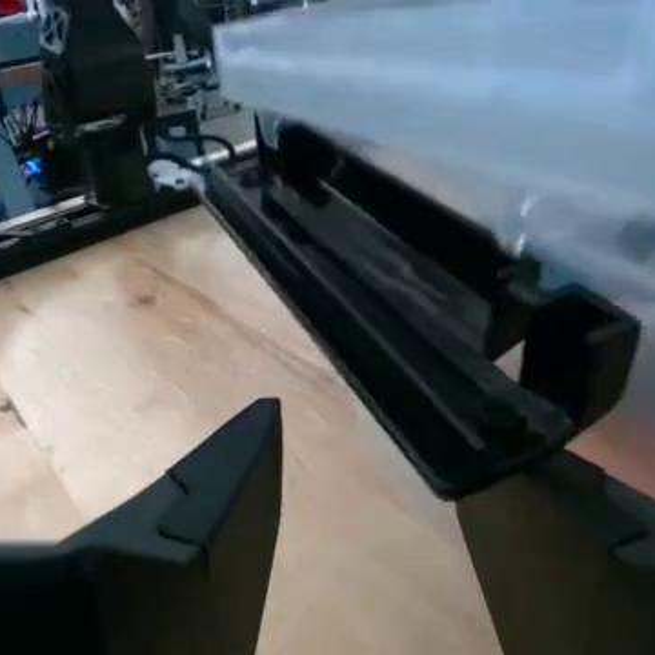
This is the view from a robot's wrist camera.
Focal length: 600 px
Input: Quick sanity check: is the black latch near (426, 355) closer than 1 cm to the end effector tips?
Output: No
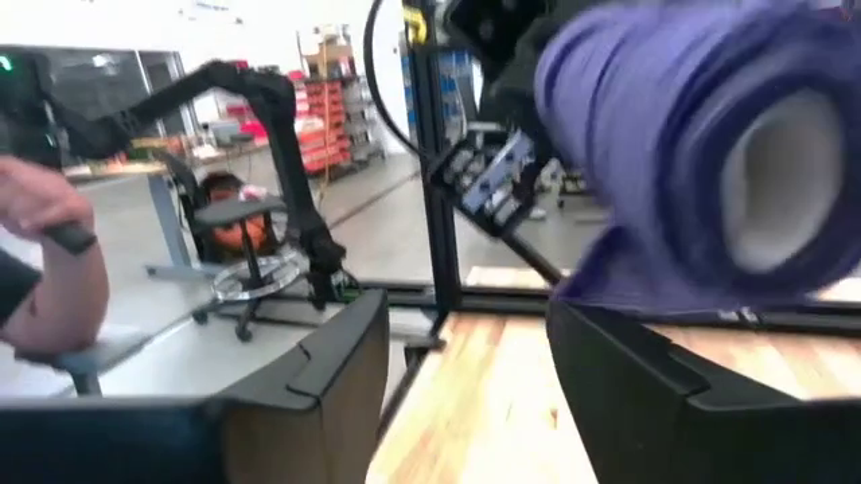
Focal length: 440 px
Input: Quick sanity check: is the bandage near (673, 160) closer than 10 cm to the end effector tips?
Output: Yes
